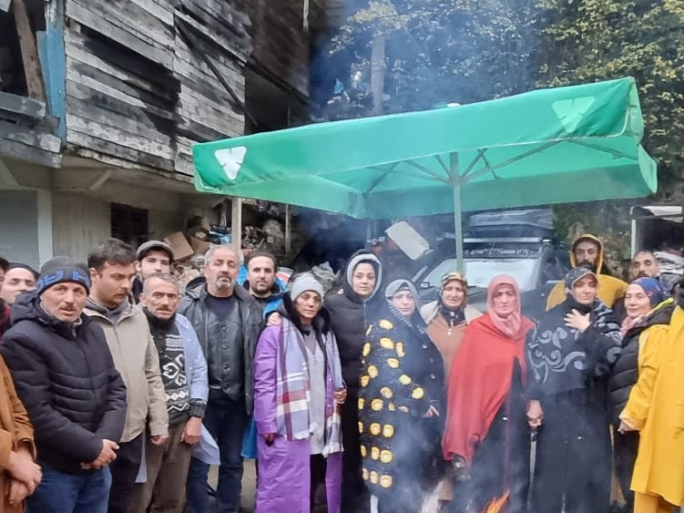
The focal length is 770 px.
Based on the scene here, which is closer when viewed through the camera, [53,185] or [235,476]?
[235,476]

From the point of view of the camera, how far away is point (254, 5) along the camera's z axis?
743 inches

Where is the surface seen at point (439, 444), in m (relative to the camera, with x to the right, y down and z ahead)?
(0.80, 1.51, 6.01)

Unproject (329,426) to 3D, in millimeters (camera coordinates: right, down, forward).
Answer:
(-81, 1380, 6112)

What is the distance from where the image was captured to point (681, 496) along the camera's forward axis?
16.1 ft

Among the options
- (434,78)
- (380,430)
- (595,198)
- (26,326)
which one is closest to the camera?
(26,326)

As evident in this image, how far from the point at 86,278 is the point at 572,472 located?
3886mm

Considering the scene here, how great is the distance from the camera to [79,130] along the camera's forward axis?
43.0 ft

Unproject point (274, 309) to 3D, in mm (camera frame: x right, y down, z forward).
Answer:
(-500, 440, 6148)

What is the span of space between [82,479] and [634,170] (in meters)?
5.23

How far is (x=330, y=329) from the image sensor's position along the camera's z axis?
248 inches

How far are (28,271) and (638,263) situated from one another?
5448mm

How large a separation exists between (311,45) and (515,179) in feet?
53.7

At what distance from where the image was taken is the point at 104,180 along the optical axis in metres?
14.7

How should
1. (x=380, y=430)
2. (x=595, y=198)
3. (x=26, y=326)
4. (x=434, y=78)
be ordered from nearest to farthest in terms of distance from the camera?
(x=26, y=326) < (x=380, y=430) < (x=595, y=198) < (x=434, y=78)

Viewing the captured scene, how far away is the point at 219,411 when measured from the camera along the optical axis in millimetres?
6178

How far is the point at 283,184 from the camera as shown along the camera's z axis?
282 inches

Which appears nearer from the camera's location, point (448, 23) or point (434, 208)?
point (434, 208)

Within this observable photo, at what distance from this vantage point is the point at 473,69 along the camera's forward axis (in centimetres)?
1652

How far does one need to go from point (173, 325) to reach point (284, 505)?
1662mm

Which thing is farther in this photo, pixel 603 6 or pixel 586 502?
pixel 603 6

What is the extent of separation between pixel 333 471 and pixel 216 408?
43.8 inches

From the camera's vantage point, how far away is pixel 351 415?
6501 mm
